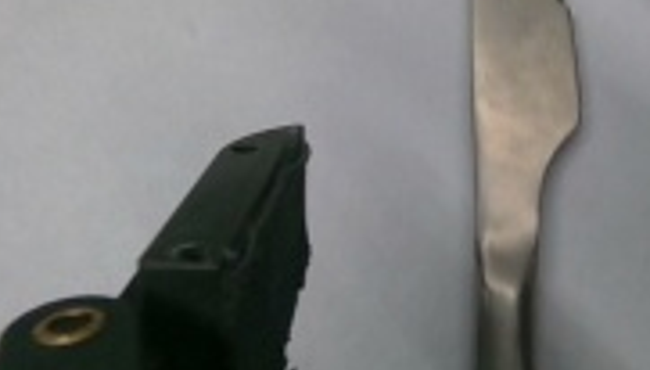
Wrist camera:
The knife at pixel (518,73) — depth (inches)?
5.8
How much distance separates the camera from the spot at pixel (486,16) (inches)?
5.9
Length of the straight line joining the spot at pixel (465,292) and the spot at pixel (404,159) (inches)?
1.1
